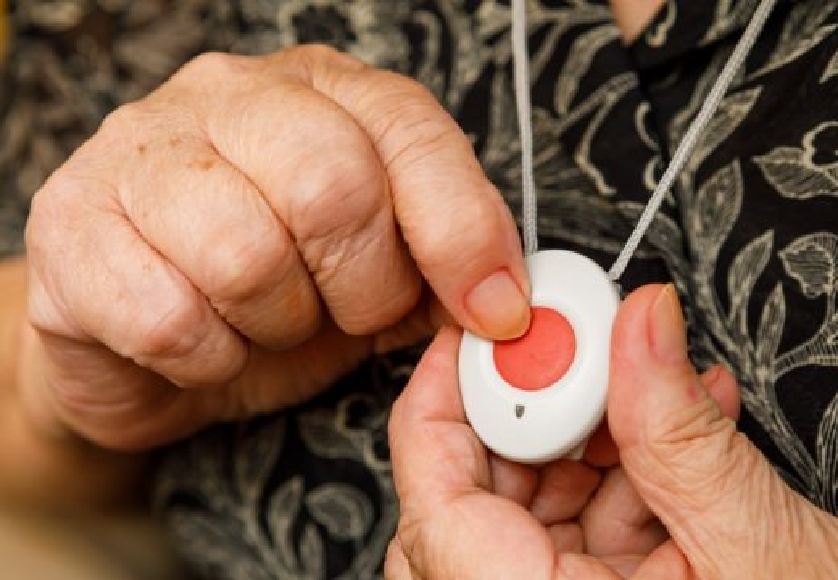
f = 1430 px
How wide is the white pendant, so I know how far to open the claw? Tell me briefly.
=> 30 mm
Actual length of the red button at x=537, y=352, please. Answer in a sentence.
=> I'd guess 17 mm.
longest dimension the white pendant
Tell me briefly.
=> Looks like 43 mm.
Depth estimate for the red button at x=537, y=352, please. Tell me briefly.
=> Around 290 mm.
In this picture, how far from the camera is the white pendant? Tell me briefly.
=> 287 mm, roughly.
